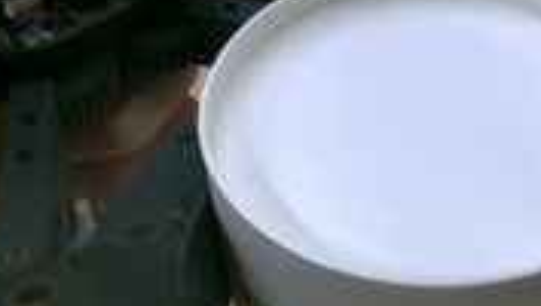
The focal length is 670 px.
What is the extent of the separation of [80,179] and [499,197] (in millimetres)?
154

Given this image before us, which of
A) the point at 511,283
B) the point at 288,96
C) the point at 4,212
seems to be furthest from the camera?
the point at 4,212

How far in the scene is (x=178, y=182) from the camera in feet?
0.269

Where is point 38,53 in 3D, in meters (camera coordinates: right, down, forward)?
(-0.052, -0.023, 0.159)

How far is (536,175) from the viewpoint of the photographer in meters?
0.069

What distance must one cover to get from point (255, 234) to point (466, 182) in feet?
0.076

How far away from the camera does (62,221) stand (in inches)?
5.59

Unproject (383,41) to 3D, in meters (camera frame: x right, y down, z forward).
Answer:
(0.015, -0.014, 0.084)

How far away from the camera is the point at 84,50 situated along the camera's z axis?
16.6 cm

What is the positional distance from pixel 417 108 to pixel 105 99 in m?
0.111

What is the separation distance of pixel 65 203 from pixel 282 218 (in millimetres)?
88

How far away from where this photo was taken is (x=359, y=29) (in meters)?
0.086

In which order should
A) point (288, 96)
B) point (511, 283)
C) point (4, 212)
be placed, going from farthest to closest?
1. point (4, 212)
2. point (288, 96)
3. point (511, 283)

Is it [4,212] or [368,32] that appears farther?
[4,212]

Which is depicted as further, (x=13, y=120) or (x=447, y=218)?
(x=13, y=120)

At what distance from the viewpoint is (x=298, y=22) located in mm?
87

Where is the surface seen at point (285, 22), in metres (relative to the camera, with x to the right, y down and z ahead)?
(0.002, -0.017, 0.087)

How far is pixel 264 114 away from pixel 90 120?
10.0cm

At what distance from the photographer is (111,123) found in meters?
0.183

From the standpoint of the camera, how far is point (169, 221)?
0.075 meters

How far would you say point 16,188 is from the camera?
140 mm

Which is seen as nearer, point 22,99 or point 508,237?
point 508,237
